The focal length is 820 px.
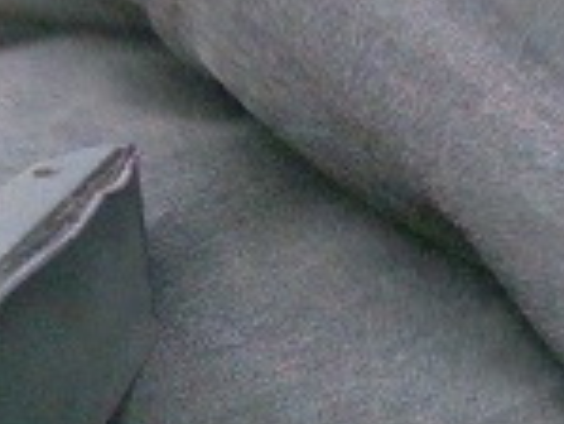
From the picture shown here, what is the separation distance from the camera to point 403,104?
0.102m

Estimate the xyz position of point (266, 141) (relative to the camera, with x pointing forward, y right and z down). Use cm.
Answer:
(12.7, -0.2, -1.1)

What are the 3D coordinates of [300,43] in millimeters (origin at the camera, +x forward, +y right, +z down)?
(106, 3, -22)

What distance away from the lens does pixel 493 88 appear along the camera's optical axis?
10.3cm

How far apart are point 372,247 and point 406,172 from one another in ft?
0.053

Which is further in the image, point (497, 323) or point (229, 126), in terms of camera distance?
point (229, 126)

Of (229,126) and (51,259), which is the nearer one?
(51,259)

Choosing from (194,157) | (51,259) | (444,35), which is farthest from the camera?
(194,157)

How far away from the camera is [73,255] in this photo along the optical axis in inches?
3.50

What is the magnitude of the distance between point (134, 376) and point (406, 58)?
0.169 ft

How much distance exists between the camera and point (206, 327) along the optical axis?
0.365 feet

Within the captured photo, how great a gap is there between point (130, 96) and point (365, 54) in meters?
0.048

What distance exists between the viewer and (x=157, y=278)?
0.117m

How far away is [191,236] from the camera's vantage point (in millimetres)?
120

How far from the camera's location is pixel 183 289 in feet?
0.379

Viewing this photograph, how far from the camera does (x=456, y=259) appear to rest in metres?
0.112

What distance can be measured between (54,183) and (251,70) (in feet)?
0.098

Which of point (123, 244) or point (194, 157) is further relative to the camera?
point (194, 157)

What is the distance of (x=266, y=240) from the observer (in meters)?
0.118

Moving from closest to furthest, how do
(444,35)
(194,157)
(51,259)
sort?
(51,259) < (444,35) < (194,157)

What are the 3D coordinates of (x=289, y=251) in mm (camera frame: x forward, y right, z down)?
(117, 2, 6)

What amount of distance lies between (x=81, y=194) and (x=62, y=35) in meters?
0.061

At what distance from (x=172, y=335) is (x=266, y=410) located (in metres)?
0.017
